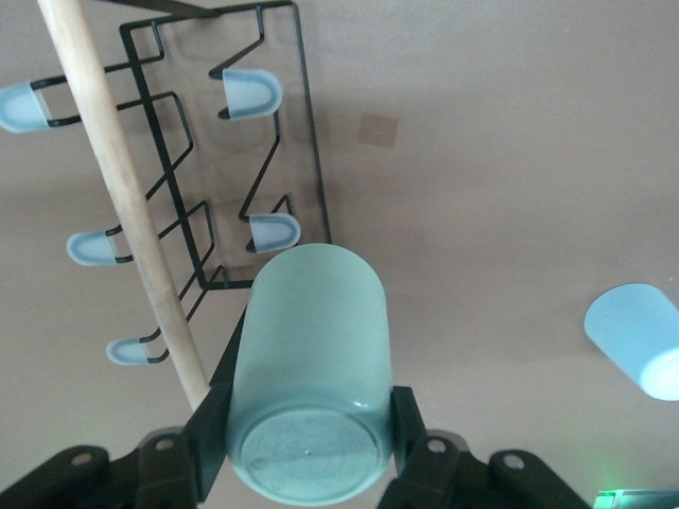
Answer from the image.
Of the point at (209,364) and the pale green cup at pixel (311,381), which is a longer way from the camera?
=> The point at (209,364).
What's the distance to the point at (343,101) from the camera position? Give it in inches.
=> 12.6 in.
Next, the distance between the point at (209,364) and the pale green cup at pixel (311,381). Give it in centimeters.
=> 35.7 cm.
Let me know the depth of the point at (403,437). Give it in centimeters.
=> 12.1 cm.
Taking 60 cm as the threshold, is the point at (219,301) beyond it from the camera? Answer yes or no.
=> No.
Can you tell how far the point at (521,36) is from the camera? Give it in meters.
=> 0.293 m.
